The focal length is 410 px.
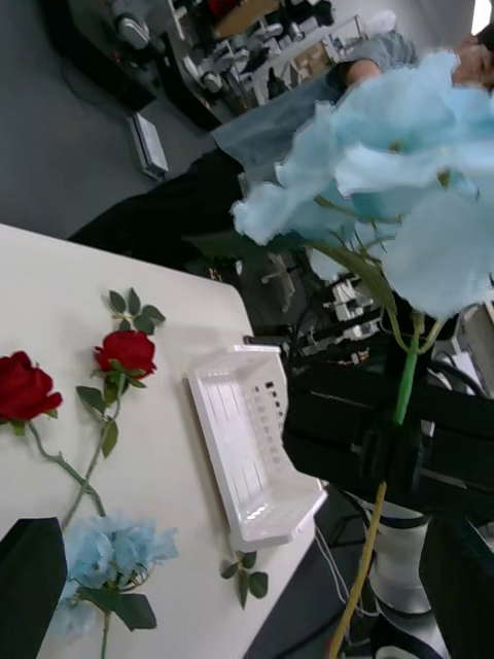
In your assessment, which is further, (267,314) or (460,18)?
(460,18)

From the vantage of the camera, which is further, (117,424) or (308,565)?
(308,565)

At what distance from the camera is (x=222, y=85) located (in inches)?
145.57

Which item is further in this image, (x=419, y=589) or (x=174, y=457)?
(x=174, y=457)

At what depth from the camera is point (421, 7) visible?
4751 mm

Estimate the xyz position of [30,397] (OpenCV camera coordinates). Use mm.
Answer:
(-230, 73, 430)

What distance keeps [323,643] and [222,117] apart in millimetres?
4255

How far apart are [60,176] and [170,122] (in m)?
1.659

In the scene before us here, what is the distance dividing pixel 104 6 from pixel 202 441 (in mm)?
2826

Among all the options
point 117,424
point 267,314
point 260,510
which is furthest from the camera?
point 267,314

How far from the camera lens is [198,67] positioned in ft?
11.940

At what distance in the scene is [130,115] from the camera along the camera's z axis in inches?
102.61

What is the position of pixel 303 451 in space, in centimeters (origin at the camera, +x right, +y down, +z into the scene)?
(3.2, 6.8, 22.5)

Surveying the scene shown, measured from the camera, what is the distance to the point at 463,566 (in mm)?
86

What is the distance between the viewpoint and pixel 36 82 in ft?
6.250

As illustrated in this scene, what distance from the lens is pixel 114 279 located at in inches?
28.49

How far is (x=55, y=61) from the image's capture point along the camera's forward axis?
209.0 centimetres

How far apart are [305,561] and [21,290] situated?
2.691 meters

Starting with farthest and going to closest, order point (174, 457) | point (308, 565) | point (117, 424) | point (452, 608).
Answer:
point (308, 565)
point (174, 457)
point (117, 424)
point (452, 608)

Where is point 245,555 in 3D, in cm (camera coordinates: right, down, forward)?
(0.1, 42.5, 75.3)

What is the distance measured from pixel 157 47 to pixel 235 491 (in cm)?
283.7

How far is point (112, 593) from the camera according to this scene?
37.7 centimetres

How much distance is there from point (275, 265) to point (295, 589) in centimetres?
274.5
